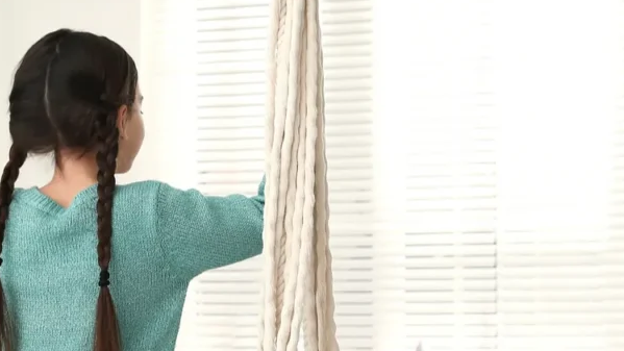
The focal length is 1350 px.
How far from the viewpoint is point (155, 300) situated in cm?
167

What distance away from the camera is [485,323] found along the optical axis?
5317 mm

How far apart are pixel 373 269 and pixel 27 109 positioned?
379cm

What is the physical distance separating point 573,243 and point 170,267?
381cm

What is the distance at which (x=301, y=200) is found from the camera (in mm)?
1575

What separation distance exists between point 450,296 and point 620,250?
2.17 ft

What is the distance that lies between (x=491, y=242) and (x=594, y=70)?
774mm

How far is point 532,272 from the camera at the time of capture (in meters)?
5.30

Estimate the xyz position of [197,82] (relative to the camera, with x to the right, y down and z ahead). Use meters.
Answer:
(-0.48, -0.39, 5.67)

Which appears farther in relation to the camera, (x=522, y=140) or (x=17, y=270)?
(x=522, y=140)

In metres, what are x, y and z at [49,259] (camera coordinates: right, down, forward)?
(-0.33, 0.11, 1.66)

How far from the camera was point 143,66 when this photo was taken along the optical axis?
574cm

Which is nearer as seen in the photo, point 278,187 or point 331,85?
point 278,187

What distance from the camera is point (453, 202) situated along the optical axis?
5.40 metres

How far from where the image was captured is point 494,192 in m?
5.38

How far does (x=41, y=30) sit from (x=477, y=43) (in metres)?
1.88

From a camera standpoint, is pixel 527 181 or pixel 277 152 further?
pixel 527 181

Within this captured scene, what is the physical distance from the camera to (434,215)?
5.42 m

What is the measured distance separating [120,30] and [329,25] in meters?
0.89

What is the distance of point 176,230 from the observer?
1654mm

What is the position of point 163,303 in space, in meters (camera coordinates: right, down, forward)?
(-0.19, 0.16, 1.67)
